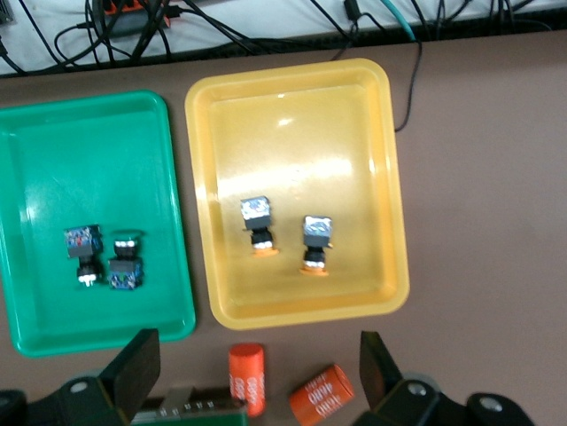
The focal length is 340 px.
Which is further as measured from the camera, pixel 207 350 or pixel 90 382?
pixel 207 350

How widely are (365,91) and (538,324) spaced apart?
0.40 metres

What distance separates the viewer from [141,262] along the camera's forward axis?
0.48 m

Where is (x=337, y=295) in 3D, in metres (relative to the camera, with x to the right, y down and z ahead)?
(0.073, 0.114, 0.482)

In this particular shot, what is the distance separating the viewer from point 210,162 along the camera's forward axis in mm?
466

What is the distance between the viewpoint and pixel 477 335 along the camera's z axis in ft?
1.57

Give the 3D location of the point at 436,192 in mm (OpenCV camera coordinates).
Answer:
(208, -31, 472)

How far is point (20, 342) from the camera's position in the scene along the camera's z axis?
1.530ft

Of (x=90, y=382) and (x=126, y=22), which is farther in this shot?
(x=126, y=22)

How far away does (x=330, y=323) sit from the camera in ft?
1.58

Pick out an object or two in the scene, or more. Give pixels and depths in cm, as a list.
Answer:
- yellow tray (292, 106): 47.0 cm
- green tray (89, 143): 47.6 cm

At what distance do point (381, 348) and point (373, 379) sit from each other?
12mm

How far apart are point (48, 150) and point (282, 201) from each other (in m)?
0.34

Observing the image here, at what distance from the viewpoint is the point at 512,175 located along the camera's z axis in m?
0.47

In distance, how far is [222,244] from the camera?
0.47 m

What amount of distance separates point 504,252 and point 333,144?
0.925ft

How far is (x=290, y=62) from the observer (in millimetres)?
467

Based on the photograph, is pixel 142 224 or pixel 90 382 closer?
pixel 90 382
